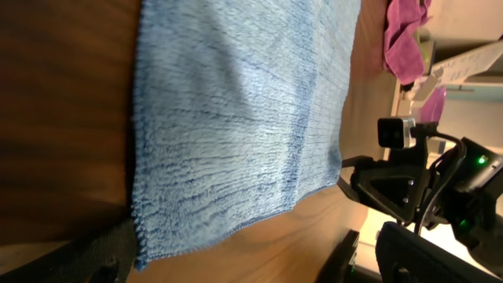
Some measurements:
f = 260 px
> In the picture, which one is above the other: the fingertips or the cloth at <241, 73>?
In the picture, the cloth at <241, 73> is above the fingertips.
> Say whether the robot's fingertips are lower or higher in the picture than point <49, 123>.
The robot's fingertips are lower in the picture.
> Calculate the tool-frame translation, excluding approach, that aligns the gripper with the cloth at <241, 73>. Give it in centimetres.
Translate 0.6 cm to the left and 4.4 cm up.
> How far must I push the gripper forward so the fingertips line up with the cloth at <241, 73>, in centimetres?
It's 7.3 cm.
